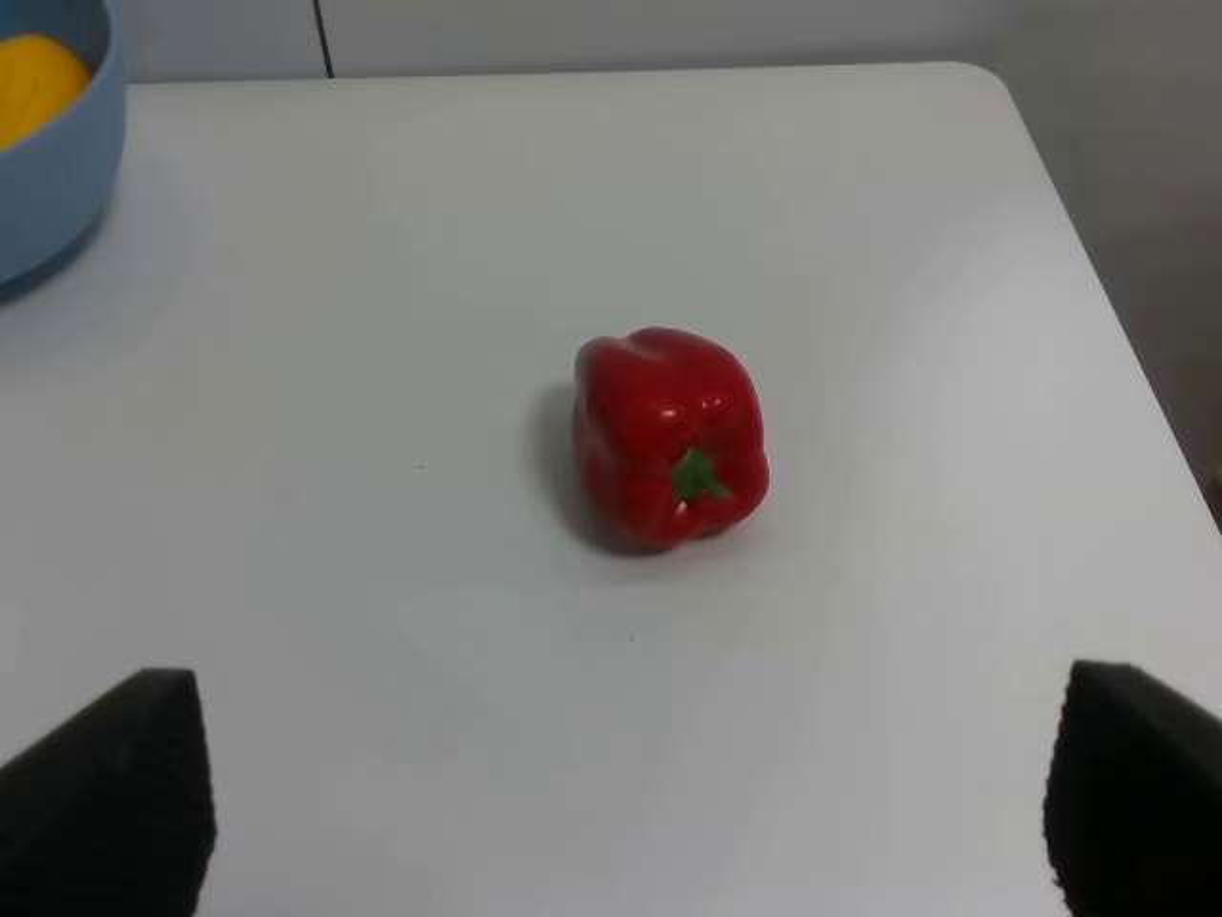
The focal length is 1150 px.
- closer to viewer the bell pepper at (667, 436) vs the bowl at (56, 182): the bell pepper
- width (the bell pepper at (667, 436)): 74 mm
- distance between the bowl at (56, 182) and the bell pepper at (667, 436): 285 mm
